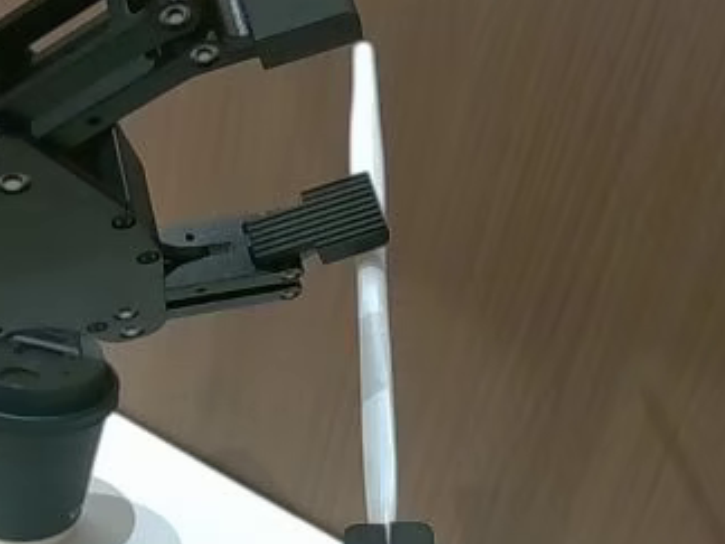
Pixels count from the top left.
between the surface at (171, 348) and the black cup seen at (32, 455) which is further from camera
Reply in plain English. Answer: The surface at (171, 348) lies farther out.
Camera distance of the surface at (144, 137)? [millimeters] Reply in plain English. Answer: Somewhere near 559 millimetres.
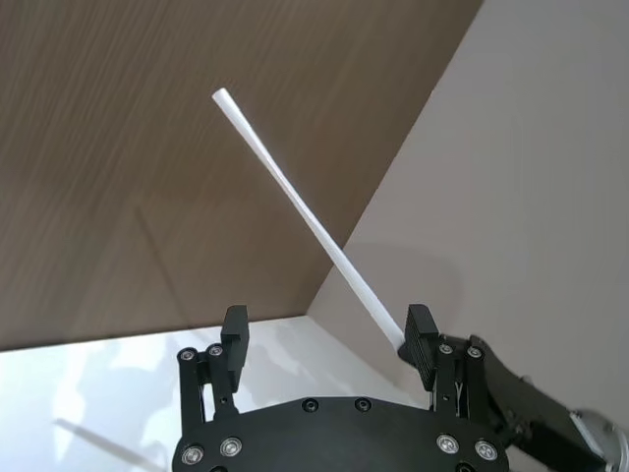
between the surface at (206, 147) and the surface at (295, 245) which is further from camera
Reply in plain English. Answer: The surface at (295, 245) lies farther out.
Camera distance of the surface at (200, 281)? [millimeters] Reply in plain English. Answer: Somewhere near 535 millimetres.
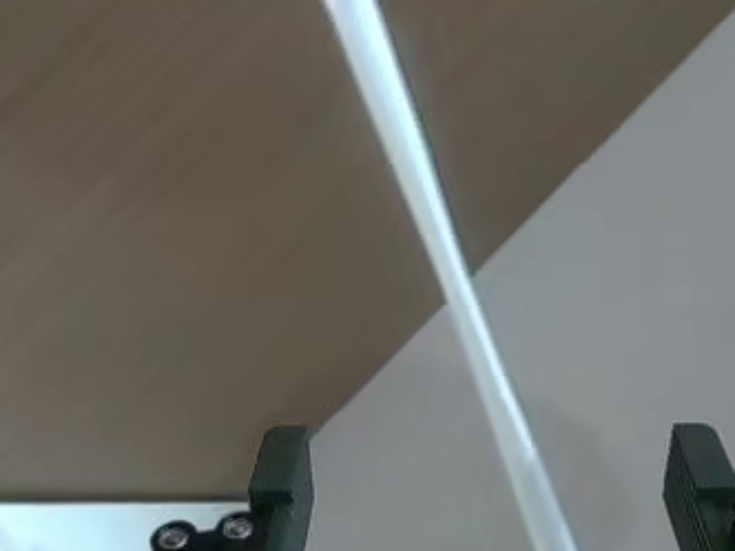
between the surface at (78, 406) and the surface at (268, 74) which is further from camera
Reply in plain English. Answer: The surface at (78, 406) lies farther out.
Camera distance of the surface at (397, 273)? [millimeters] Reply in plain English. Answer: Somewhere near 694 millimetres.
